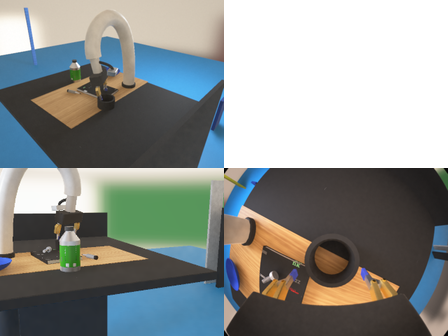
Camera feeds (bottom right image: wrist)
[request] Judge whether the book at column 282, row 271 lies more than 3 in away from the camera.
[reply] Yes
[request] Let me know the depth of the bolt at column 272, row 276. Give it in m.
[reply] 0.143 m, roughly.
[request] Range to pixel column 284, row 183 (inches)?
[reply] Its depth is about 6.3 in.
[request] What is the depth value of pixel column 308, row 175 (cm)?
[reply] Approximately 16.2 cm.
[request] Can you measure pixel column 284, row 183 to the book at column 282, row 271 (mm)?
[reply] That's roughly 251 mm.
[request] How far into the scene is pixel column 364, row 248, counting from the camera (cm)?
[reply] It's 18.8 cm away.
